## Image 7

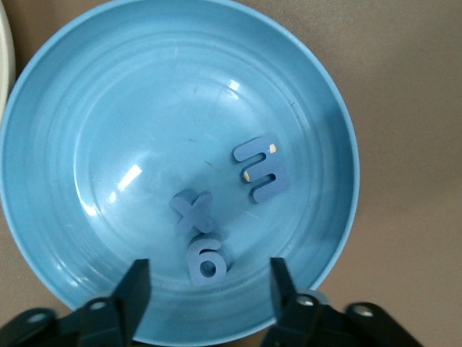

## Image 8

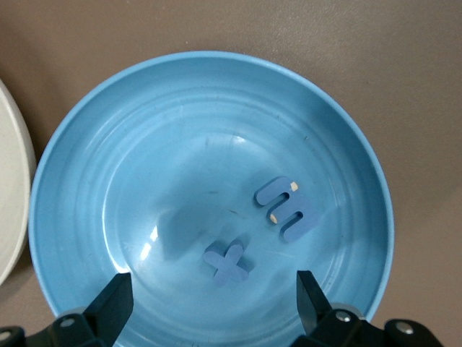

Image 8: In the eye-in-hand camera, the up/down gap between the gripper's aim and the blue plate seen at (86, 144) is 8 centimeters up.
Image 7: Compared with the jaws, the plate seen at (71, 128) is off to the left.
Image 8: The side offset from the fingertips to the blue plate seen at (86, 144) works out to 7 centimeters left.
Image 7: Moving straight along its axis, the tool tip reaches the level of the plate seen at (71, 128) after 3 centimeters.
